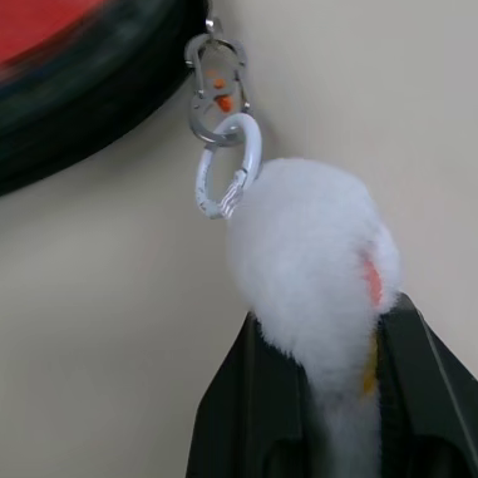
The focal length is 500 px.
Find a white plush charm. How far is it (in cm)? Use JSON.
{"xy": [315, 265], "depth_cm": 6.9}
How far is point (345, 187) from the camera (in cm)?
8.0
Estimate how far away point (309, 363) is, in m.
0.067
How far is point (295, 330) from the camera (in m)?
0.068
